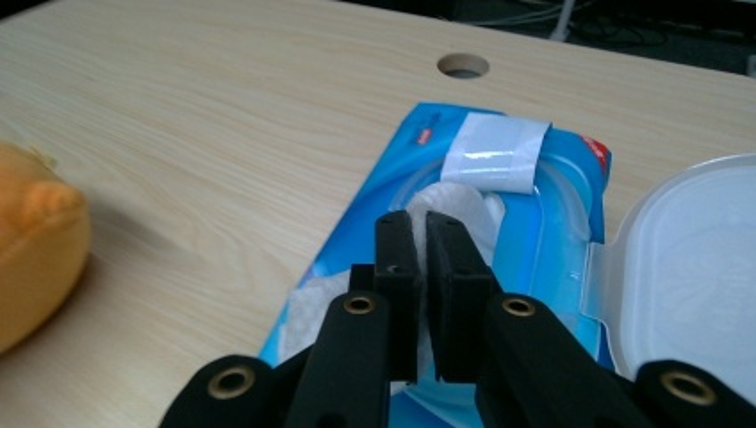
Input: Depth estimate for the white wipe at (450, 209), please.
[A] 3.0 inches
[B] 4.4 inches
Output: B
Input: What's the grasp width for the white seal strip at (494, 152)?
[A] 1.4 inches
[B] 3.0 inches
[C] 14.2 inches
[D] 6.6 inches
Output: A
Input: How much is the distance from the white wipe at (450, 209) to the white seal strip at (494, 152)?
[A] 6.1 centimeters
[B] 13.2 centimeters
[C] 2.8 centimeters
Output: A
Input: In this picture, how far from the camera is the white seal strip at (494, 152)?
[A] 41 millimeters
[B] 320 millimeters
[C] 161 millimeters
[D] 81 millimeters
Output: C
